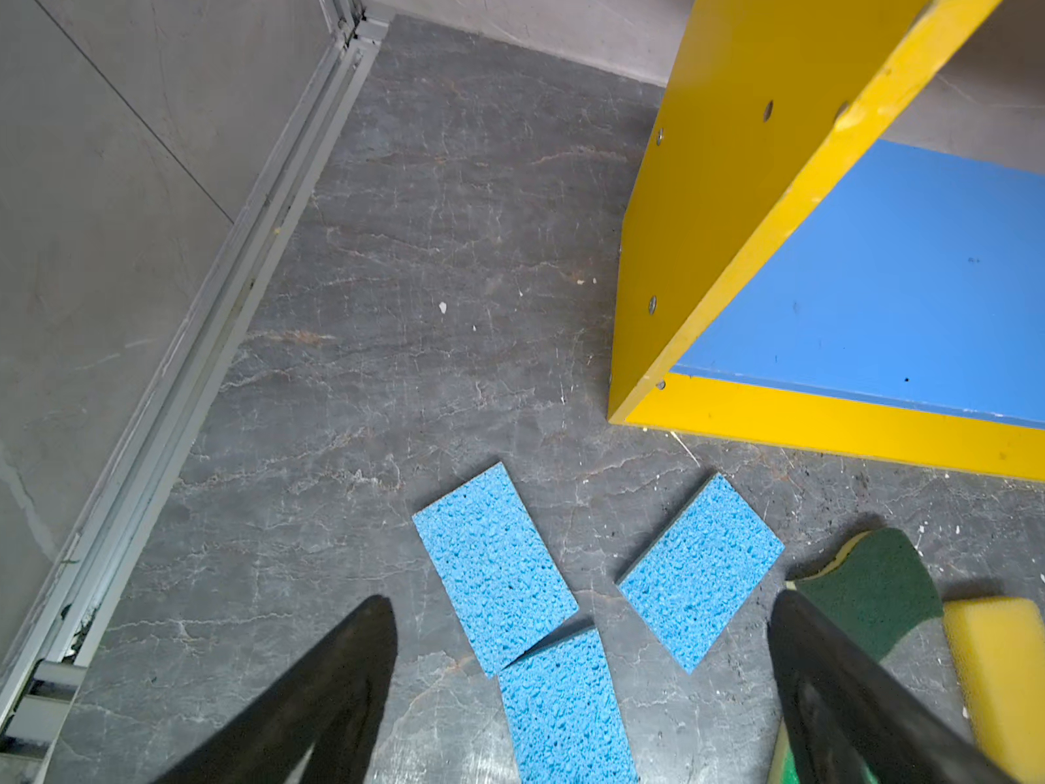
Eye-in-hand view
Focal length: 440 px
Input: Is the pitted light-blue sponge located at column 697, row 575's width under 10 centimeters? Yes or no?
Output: yes
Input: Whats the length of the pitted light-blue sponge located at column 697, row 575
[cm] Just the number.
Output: 11.9
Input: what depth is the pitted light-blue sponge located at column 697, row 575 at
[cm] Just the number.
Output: 34.0
